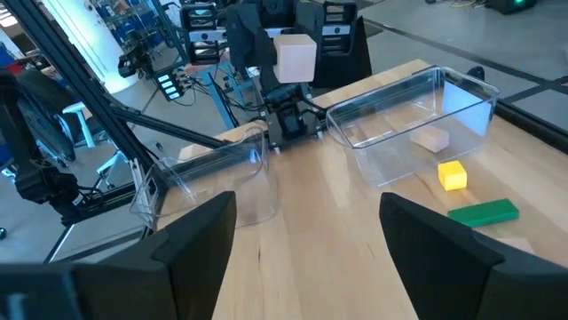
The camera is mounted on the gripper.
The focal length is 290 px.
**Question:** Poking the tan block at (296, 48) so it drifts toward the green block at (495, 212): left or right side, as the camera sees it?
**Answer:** left

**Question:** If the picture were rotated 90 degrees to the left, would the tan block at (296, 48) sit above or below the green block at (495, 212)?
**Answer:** below

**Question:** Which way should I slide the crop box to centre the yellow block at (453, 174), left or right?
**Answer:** right

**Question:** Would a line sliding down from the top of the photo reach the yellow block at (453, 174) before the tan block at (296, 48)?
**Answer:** no

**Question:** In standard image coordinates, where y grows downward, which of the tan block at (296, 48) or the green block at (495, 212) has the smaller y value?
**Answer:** the tan block

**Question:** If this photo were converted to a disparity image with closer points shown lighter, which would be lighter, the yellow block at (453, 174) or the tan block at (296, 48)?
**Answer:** the tan block

